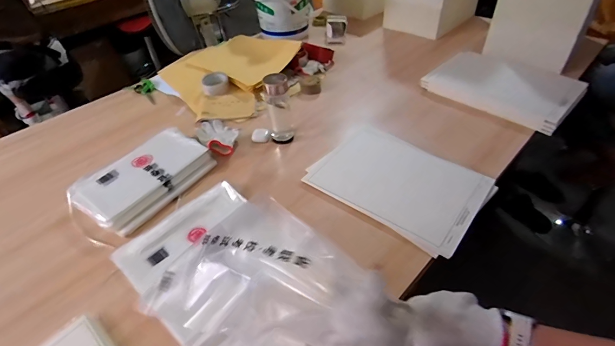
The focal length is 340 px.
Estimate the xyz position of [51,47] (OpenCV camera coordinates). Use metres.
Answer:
(-1.388, -0.681, 1.865)

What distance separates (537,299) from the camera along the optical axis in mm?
1377

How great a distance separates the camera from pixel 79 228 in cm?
78.4

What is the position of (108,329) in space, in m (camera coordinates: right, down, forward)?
(-0.357, 0.281, 0.617)

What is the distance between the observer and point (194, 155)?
89.9cm

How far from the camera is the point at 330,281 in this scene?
476 millimetres

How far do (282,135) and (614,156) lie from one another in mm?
1444

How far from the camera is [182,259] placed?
2.098 ft

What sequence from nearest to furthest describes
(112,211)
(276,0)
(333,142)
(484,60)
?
(112,211)
(333,142)
(484,60)
(276,0)

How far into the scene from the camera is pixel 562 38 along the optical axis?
1039 millimetres

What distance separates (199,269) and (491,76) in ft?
3.12

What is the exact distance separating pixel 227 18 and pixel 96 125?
1843mm

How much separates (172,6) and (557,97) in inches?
54.09

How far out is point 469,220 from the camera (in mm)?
723

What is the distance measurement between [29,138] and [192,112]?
0.51 m

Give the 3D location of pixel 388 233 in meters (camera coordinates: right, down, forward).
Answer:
(0.173, 0.130, 0.734)

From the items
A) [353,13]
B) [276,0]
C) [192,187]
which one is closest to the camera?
[192,187]

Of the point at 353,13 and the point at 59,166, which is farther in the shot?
the point at 353,13

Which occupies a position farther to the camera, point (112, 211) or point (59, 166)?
point (59, 166)

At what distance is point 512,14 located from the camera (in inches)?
42.17

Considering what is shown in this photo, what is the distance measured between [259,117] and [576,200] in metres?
1.56

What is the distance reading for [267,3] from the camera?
4.490ft

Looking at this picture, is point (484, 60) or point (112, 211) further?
point (484, 60)
